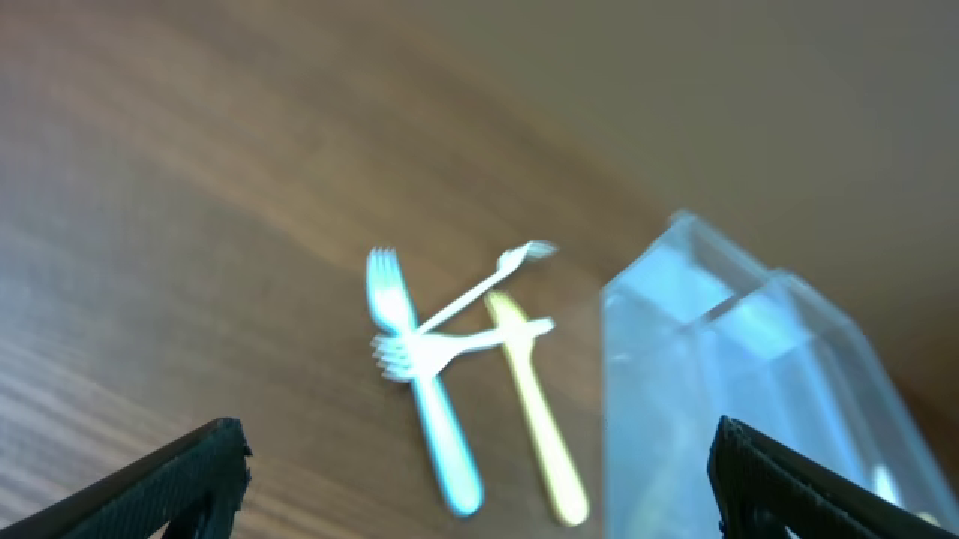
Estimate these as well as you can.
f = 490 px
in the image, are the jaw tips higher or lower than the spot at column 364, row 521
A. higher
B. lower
A

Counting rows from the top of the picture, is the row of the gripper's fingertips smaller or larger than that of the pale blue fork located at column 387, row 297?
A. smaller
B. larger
B

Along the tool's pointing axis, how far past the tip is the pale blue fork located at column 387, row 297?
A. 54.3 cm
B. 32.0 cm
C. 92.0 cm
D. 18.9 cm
D

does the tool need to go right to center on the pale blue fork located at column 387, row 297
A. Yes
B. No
B

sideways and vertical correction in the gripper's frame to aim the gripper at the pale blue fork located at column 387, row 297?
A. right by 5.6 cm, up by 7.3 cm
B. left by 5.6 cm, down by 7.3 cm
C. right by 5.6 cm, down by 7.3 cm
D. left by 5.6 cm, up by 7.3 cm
B

